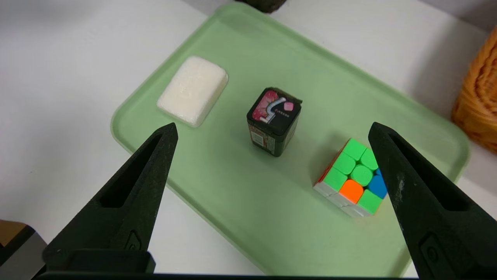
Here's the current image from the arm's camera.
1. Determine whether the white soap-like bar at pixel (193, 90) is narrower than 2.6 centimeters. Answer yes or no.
no
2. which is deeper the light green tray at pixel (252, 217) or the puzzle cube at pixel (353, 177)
light green tray
